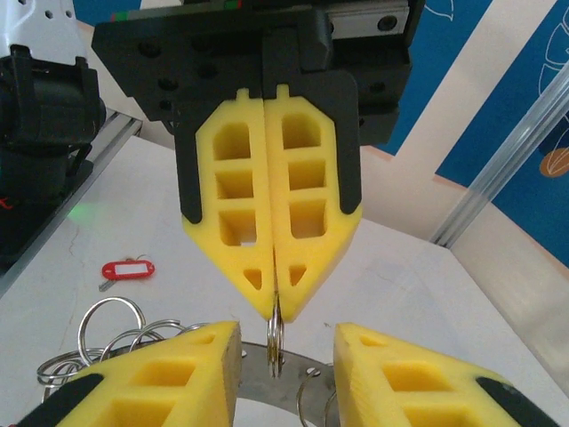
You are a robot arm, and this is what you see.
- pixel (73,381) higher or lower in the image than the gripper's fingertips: Lower.
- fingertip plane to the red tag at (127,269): 210 mm.
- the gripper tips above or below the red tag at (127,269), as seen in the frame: Below.
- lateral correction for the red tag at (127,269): Left.
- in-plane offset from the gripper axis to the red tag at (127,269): 156 mm to the left and 131 mm down.
